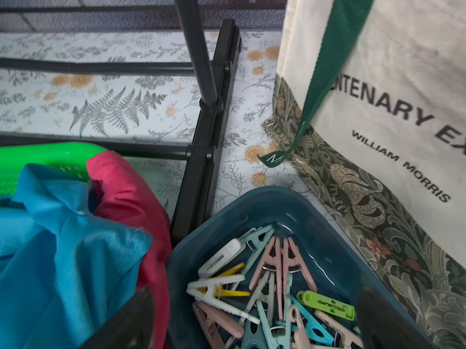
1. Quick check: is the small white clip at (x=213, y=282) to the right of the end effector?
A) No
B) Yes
A)
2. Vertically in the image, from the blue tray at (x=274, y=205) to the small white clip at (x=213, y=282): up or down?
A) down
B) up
A)
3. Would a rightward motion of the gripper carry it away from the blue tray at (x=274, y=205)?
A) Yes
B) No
B)
